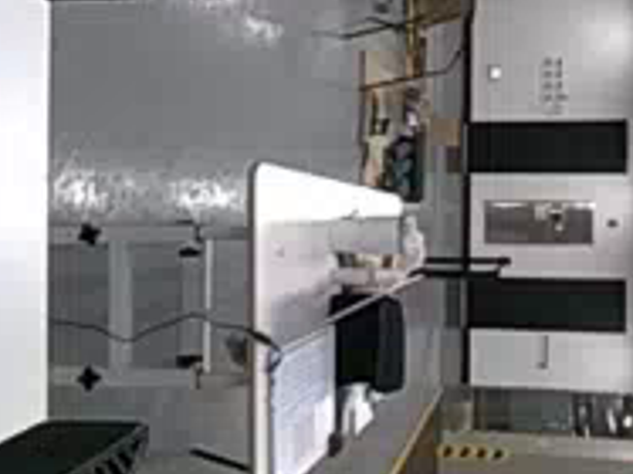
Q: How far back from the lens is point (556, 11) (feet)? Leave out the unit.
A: 28.5
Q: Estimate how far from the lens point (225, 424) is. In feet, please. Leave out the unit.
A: 9.3
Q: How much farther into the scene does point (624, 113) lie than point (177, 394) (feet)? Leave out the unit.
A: 20.1
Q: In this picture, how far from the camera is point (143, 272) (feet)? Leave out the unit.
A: 7.4
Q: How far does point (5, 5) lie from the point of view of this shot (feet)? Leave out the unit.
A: 1.9
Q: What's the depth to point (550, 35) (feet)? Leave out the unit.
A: 28.8
